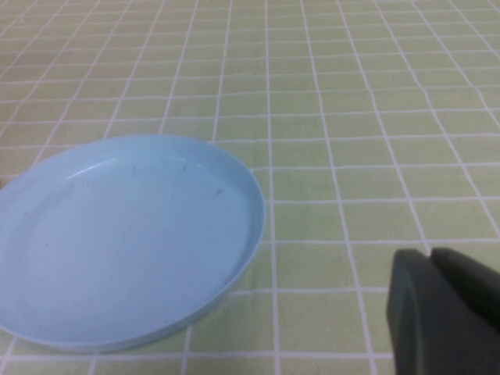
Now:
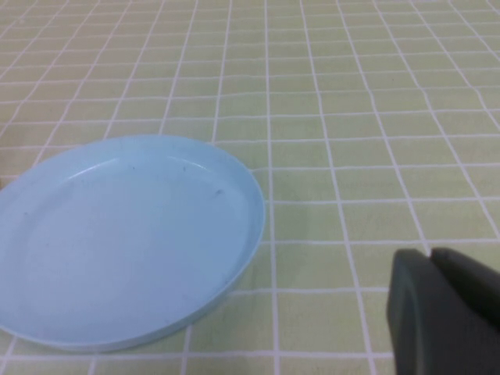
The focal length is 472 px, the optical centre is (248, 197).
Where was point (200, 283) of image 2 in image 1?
[200, 283]
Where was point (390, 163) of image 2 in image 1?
[391, 163]
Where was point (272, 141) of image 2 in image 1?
[272, 141]
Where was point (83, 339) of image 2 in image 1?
[83, 339]
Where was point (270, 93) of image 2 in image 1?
[271, 92]
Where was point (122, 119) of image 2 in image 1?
[122, 119]
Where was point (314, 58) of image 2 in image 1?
[314, 57]
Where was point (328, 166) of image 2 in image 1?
[329, 166]
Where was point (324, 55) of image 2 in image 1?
[325, 54]
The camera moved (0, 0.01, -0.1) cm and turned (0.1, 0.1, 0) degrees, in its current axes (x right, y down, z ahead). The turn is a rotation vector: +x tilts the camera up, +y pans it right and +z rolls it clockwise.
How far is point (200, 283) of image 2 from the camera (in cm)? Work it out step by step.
Match in image 1: (200, 283)
Lens distortion: small
Without the rotation = (200, 283) rotated by (-0.1, -0.1, 0) degrees = (199, 284)
Parallax in x = 199 - 200 = -1 px, too small to triangulate
Estimated depth ~ 30.1 cm
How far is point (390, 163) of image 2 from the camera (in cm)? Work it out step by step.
Match in image 1: (391, 163)
Lens distortion: small
Without the rotation = (391, 163) rotated by (-0.1, -0.1, 0) degrees = (390, 164)
Parallax in y = 164 - 163 = 1 px, too small to triangulate
Estimated depth ~ 40.2 cm
